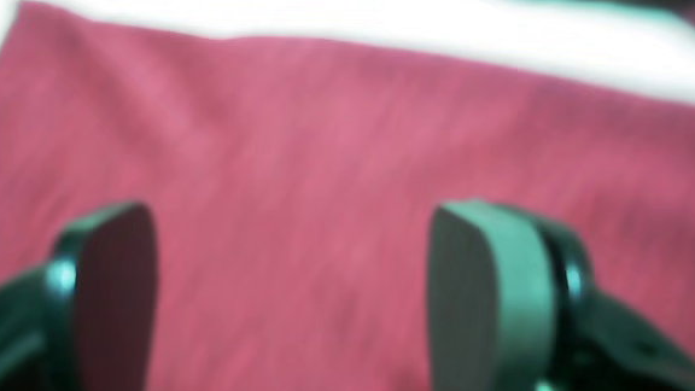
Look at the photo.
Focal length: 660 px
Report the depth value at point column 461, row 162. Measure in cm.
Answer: 18.8 centimeters
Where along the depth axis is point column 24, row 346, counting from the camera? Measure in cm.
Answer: 7.6 centimeters
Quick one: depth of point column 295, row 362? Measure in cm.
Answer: 16.3 centimeters
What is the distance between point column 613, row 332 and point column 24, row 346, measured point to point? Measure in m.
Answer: 0.073 meters
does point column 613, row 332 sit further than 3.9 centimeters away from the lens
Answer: yes
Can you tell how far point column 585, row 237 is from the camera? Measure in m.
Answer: 0.176 meters
